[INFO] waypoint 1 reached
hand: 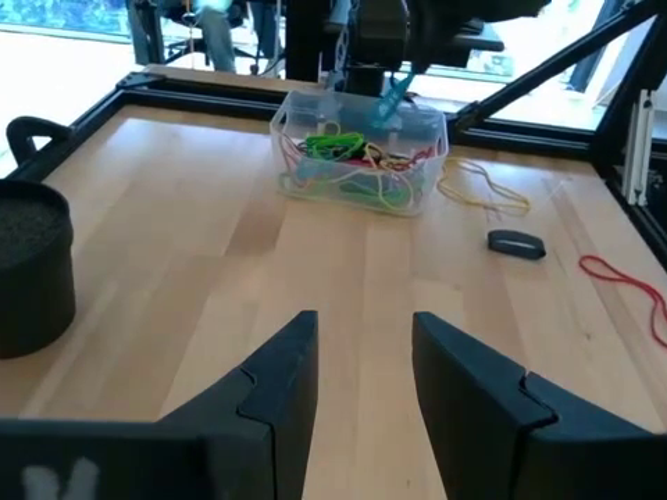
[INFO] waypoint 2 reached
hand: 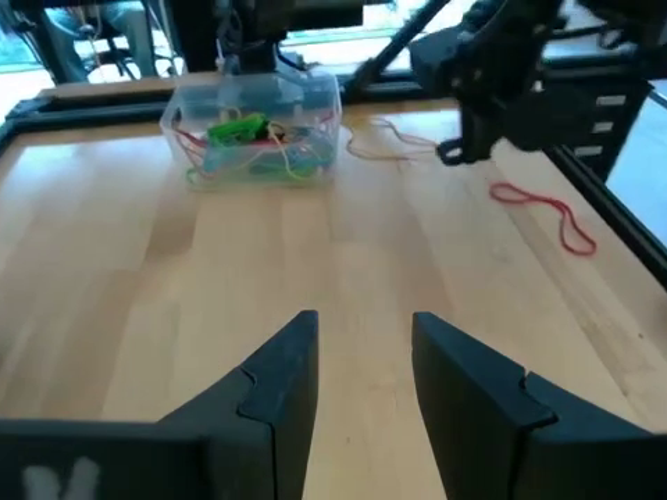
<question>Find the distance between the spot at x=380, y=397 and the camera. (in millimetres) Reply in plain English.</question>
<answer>327 millimeters or so.</answer>
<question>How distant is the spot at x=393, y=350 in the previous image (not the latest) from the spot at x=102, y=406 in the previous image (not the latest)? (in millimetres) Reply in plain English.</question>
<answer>Best guess: 228 millimeters.</answer>
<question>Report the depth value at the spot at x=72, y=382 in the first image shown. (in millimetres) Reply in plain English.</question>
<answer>Looks like 322 millimeters.</answer>
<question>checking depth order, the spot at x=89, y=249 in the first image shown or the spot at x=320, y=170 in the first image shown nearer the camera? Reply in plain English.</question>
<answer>The spot at x=89, y=249 in the first image shown.</answer>
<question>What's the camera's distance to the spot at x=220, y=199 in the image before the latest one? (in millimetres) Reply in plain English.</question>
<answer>Maybe 518 millimeters.</answer>
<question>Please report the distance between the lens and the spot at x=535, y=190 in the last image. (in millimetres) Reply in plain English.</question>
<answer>The camera is 511 millimeters from the spot at x=535, y=190 in the last image.</answer>
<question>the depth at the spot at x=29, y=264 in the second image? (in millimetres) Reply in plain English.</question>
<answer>434 millimeters from the camera.</answer>
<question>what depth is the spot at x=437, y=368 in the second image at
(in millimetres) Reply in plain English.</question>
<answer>87 millimeters from the camera.</answer>
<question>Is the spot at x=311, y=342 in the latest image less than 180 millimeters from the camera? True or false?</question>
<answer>true</answer>
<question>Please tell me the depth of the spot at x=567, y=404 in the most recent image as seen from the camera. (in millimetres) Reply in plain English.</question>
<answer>The spot at x=567, y=404 in the most recent image sits about 64 millimeters away.</answer>
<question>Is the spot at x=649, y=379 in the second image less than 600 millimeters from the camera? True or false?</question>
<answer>true</answer>
